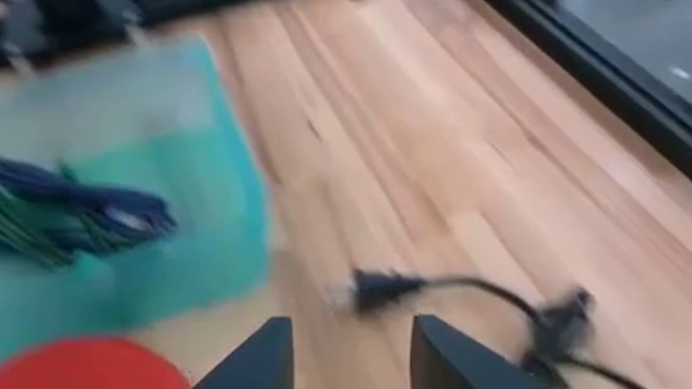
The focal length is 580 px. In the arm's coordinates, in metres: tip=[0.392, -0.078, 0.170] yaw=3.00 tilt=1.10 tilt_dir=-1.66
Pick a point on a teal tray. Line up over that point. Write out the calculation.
Teal tray: at (129, 115)
Where the gripper would land: below the image
Gap right in the image ~ -0.158 m
Gap up in the image ~ 0.308 m
Image right, in the arm's axes = (cos(yaw), sin(yaw)) = (cos(3.00), sin(3.00)) = (-0.990, 0.141)
Image up, in the arm's axes = (-sin(yaw), cos(yaw)) = (-0.141, -0.990)
Move = gap right * image right + gap up * image up = -0.158 * (-0.990, 0.141) + 0.308 * (-0.141, -0.990) = (0.113, -0.327) m
Goal = tip + move = (0.392, -0.078) + (0.113, -0.327) = (0.505, -0.405) m
Distance to move = sqrt(0.113**2 + (-0.327)**2) = 0.346 m
Lined up before moving (within 0.02 m)? 0.346 >= 0.02, so no
